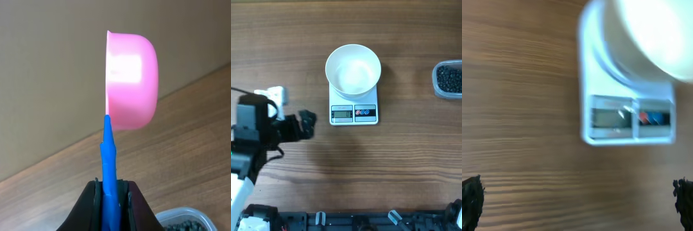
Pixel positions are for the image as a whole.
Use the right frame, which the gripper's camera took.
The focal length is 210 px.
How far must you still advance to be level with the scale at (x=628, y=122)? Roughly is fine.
About 18 centimeters.
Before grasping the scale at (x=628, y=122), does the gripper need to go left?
No.
